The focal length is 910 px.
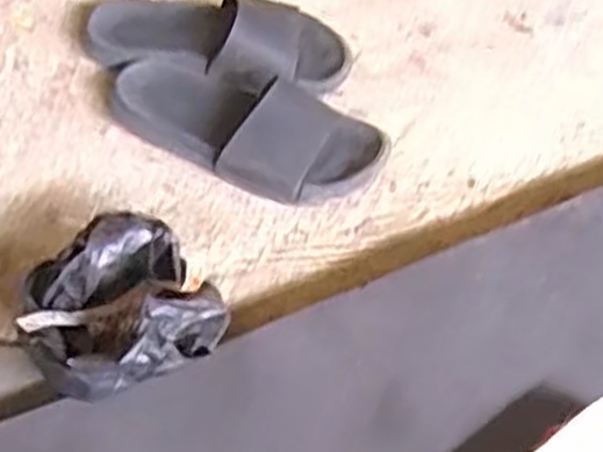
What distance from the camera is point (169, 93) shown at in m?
0.912

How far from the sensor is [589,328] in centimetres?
75.6

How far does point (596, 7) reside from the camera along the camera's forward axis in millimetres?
1051

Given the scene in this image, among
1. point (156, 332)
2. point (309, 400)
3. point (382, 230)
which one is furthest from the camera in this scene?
point (382, 230)

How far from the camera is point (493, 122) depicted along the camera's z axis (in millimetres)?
942

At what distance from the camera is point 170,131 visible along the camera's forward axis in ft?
2.945

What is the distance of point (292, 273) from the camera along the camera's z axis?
2.713ft

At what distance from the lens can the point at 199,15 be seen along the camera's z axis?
96.0cm

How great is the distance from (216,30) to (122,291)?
33.1 cm

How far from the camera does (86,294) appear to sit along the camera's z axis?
714 millimetres

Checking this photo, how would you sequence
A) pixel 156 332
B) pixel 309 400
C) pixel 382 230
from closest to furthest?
pixel 156 332, pixel 309 400, pixel 382 230

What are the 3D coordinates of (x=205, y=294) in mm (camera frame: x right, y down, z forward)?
(-77, 55, 715)

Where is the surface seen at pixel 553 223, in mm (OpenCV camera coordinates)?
(219, -1, 813)

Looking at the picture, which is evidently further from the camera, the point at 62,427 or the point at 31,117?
the point at 31,117

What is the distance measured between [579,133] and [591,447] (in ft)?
1.206

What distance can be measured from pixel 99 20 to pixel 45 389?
427 mm

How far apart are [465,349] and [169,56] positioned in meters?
0.421

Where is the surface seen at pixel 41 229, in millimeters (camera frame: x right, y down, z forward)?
(-244, 3, 835)

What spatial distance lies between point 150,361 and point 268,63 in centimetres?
38.6

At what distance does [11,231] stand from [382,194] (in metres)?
0.354

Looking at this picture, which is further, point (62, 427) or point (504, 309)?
point (504, 309)

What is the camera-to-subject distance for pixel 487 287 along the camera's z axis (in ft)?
2.531
